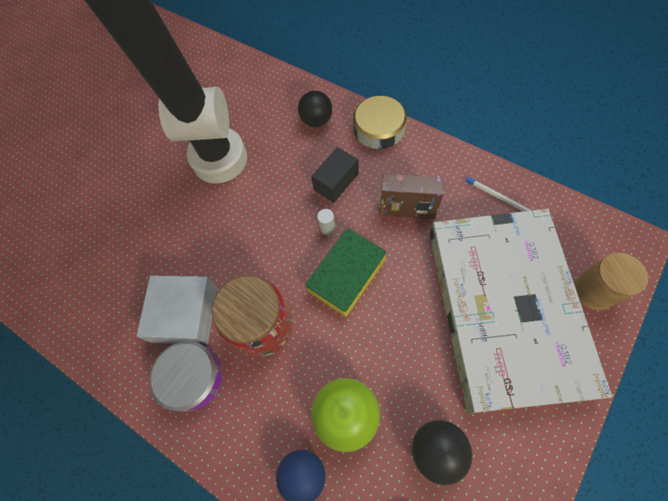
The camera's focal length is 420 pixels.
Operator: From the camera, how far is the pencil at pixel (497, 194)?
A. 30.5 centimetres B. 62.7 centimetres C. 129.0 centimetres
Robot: B.
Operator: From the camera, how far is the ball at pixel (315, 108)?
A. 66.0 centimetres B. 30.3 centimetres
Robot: A.
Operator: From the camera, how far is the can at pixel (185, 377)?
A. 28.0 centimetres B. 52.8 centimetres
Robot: B.
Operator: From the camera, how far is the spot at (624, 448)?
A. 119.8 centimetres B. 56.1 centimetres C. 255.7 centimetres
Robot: A.
